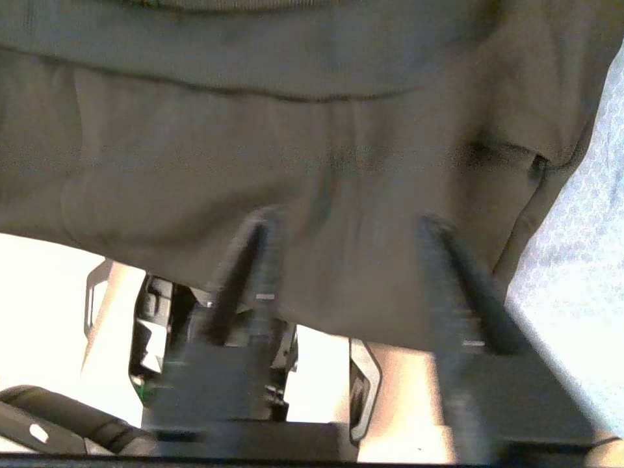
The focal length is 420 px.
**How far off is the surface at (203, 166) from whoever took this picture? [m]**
0.262

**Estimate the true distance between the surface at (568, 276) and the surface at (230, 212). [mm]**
214

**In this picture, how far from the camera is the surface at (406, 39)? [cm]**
21.5

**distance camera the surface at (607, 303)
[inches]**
9.9

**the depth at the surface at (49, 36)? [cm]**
26.2

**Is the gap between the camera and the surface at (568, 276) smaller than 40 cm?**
yes

